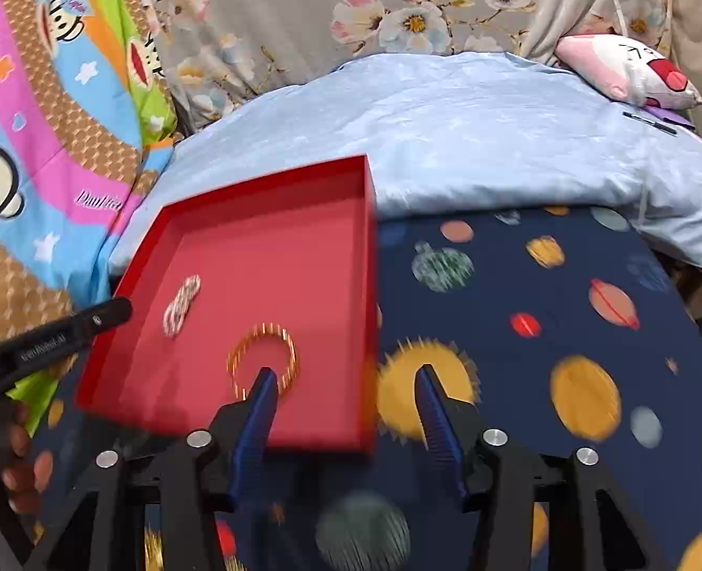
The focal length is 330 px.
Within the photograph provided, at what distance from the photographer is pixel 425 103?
56.5 centimetres

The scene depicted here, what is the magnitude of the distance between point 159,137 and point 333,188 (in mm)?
774

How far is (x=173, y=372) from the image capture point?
9.50 inches

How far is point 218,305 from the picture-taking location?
0.906 ft

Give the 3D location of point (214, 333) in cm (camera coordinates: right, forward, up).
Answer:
(-11.5, 25.7, -4.0)

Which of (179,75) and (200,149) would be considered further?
(179,75)

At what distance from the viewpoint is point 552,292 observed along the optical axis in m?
0.22

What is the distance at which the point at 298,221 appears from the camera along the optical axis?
1.050ft

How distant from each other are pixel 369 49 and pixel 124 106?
731mm

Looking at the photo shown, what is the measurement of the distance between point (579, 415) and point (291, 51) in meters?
1.12

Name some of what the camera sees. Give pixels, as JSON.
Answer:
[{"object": "pink plush toy", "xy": [629, 68]}]

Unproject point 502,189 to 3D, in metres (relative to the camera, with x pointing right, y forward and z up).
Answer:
(0.151, 0.293, 0.096)

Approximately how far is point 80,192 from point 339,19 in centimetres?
84.6

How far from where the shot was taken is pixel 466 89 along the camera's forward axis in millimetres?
628

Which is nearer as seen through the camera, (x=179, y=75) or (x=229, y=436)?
(x=229, y=436)

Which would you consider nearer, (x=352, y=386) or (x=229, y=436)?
(x=229, y=436)

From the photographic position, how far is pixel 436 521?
0.438ft

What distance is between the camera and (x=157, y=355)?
25.8 centimetres
